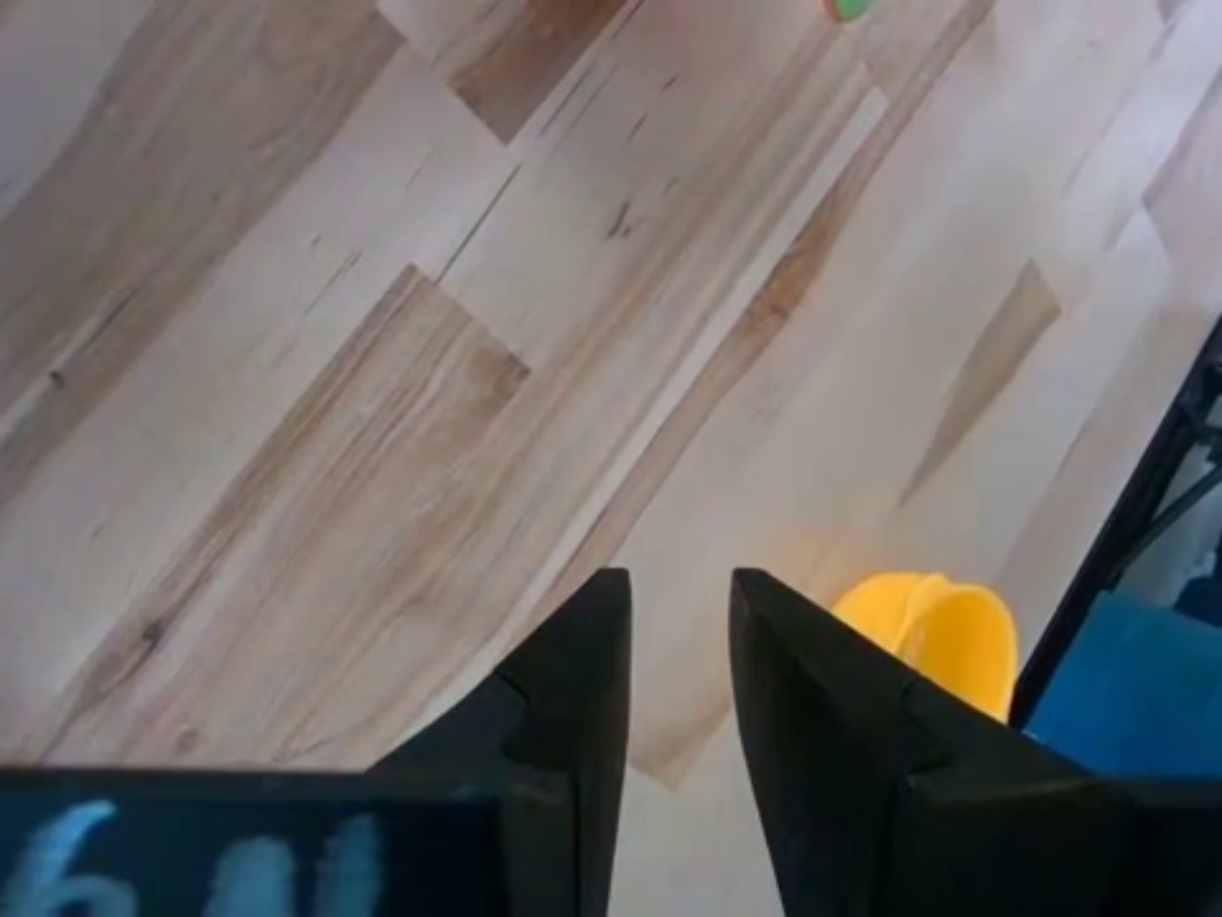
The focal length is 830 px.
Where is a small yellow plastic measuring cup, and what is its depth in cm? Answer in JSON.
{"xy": [940, 622], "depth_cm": 29.0}
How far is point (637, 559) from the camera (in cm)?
25.7
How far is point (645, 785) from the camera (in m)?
0.273
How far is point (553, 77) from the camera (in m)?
0.219
